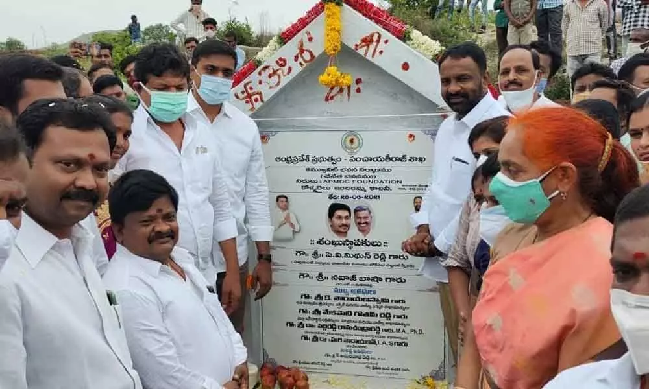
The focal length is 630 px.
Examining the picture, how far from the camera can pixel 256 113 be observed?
14.6ft

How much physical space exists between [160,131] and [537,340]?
92.8 inches

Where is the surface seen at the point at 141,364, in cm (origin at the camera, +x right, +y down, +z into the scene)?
(-66, 62, 229)

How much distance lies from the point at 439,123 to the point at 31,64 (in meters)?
2.43

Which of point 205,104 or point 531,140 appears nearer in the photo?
point 531,140

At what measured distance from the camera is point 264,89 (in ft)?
14.2

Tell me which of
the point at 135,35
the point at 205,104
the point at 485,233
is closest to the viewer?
the point at 485,233

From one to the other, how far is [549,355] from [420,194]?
8.01 feet

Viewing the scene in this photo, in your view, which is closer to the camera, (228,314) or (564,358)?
(564,358)

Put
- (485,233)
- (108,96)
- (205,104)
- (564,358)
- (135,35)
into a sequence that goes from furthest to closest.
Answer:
1. (135,35)
2. (205,104)
3. (108,96)
4. (485,233)
5. (564,358)

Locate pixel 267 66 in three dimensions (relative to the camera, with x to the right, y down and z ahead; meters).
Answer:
(-0.39, -0.87, 4.30)

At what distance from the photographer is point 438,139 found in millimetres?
3799

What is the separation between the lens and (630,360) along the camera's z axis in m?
1.36

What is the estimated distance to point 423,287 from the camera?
420 cm

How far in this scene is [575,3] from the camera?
329 inches

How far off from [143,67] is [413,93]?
170 cm

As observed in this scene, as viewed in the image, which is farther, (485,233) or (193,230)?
(193,230)

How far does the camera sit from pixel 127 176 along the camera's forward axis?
260 cm

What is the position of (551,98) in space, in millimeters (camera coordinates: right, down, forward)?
(3331, -1411, 9242)

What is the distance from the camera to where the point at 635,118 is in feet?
10.1

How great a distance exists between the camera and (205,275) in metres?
3.62

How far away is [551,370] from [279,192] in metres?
2.90

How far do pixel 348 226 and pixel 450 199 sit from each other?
95cm
